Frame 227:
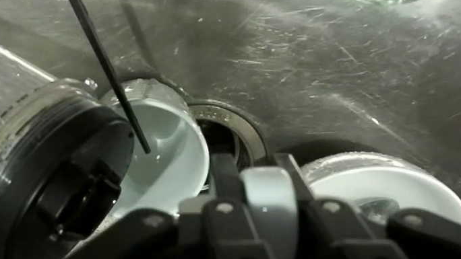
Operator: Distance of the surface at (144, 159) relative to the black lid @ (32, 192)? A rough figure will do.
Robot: 168 mm
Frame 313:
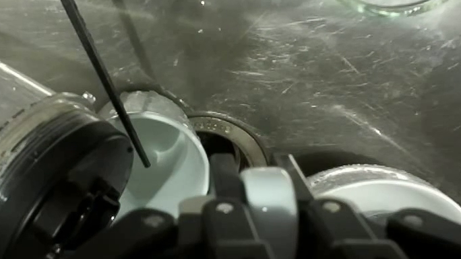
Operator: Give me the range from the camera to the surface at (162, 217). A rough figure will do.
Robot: 121 mm
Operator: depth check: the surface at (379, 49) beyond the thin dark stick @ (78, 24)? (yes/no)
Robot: Yes
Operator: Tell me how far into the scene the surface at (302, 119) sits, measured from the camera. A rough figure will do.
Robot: 388 mm
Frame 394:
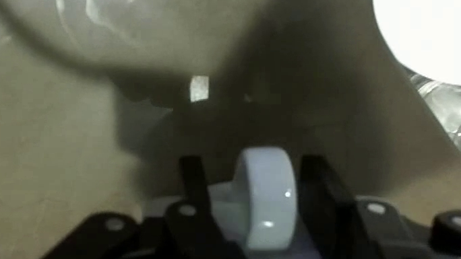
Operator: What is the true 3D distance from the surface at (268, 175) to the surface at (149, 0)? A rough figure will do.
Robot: 74 mm
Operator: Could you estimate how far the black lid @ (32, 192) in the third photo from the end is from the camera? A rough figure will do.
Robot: 205 mm
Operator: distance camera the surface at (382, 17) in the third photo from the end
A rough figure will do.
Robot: 373 mm
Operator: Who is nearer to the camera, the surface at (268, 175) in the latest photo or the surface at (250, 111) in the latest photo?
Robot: The surface at (268, 175) in the latest photo
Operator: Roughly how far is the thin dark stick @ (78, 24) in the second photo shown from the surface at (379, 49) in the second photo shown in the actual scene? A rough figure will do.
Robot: 218 mm
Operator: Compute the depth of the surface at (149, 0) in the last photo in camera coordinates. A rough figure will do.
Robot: 170 mm
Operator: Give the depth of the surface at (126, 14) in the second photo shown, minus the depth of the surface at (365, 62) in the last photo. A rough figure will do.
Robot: 149 mm
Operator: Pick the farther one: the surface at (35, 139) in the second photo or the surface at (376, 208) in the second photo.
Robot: The surface at (376, 208) in the second photo
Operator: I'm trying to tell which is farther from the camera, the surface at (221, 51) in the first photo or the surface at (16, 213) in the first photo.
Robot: The surface at (221, 51) in the first photo
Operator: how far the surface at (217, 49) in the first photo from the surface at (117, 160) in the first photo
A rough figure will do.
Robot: 136 mm
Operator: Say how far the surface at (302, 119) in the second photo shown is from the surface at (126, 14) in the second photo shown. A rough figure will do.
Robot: 153 mm
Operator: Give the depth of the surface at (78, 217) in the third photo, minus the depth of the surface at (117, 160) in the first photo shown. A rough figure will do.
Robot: -65 mm
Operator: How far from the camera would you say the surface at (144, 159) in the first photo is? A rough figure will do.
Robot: 372 mm
